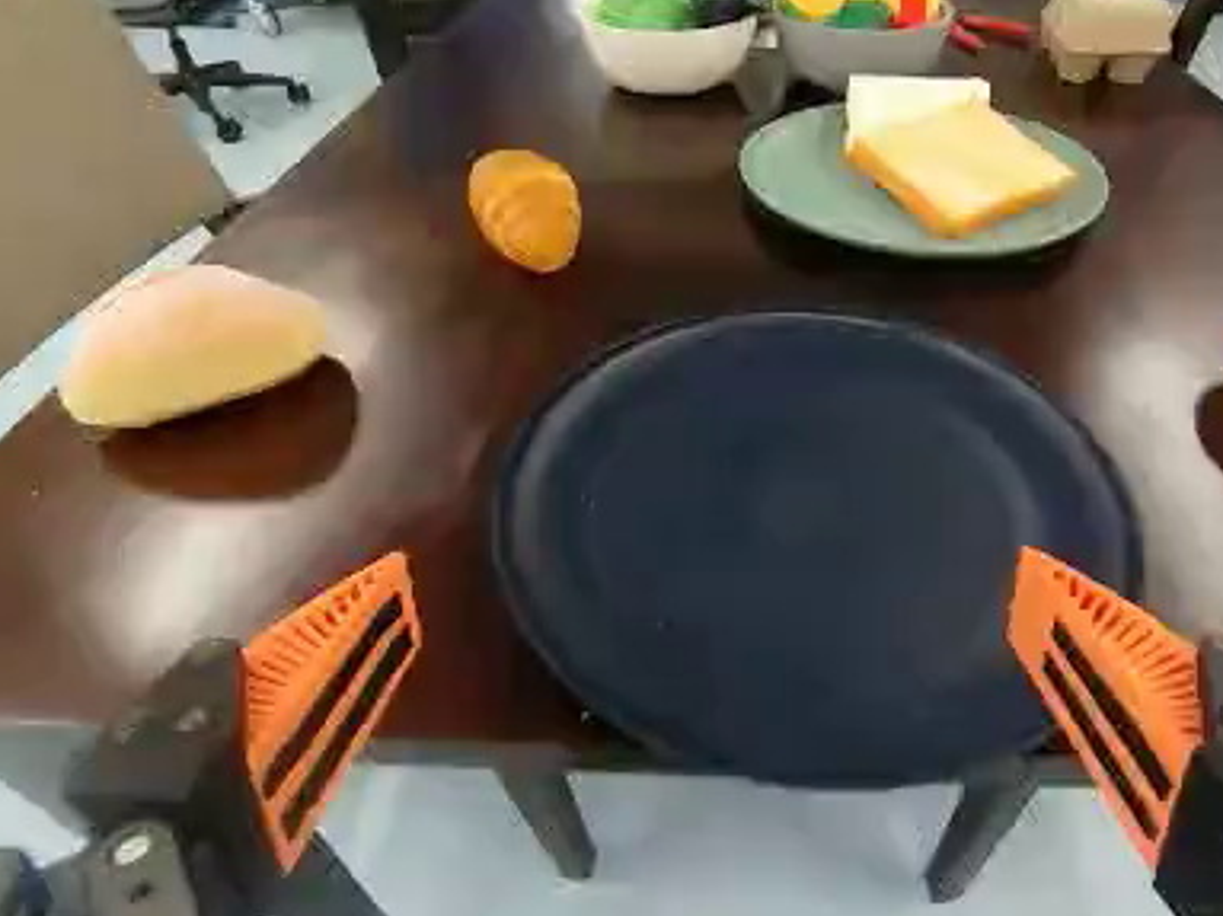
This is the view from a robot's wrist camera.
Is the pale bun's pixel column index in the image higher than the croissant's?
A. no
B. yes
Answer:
A
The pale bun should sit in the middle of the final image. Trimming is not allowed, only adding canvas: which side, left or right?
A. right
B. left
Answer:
B
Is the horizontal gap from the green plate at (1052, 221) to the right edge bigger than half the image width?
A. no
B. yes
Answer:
A
